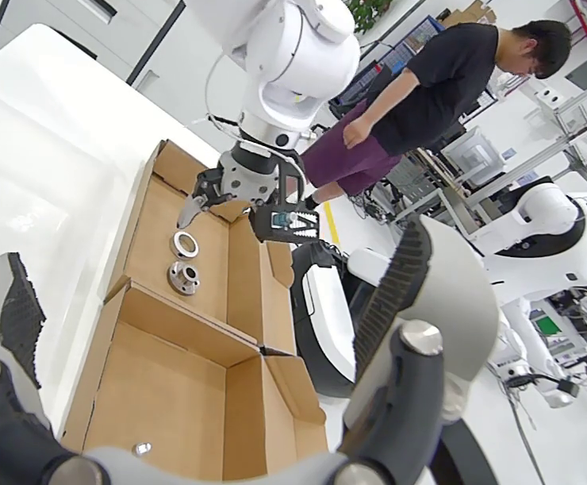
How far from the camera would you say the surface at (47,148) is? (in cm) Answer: 50.3 cm.
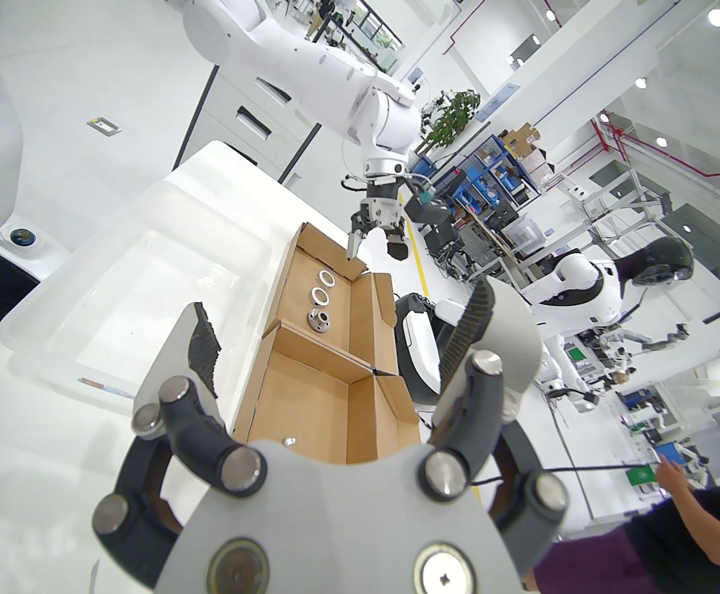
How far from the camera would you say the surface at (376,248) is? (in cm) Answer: 299.4 cm.
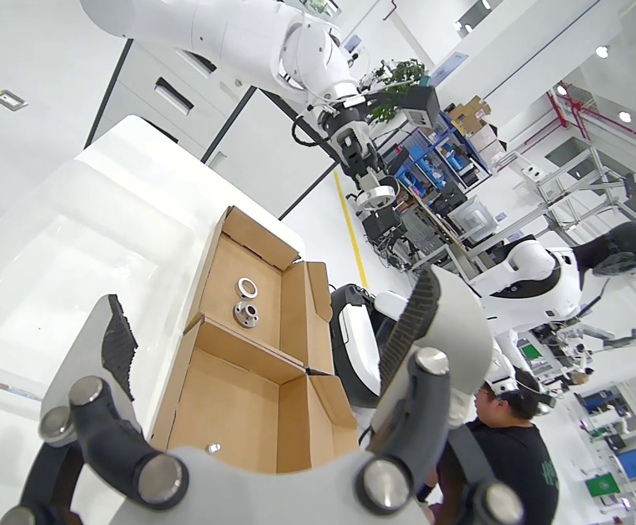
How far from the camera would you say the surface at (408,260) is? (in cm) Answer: 474.4 cm.
